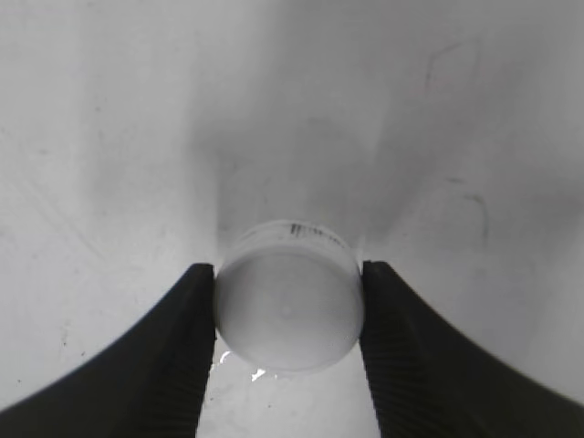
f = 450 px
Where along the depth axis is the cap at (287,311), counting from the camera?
About 11.0 cm.

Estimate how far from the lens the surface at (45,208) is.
About 13.8 cm.

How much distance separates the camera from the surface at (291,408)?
About 15.8 cm.

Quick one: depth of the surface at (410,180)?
About 12.8 cm.

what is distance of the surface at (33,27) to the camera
About 12.1 cm.

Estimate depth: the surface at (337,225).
About 13.4 cm.

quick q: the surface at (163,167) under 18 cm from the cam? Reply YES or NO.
YES.

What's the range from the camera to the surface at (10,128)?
About 13.0 cm.

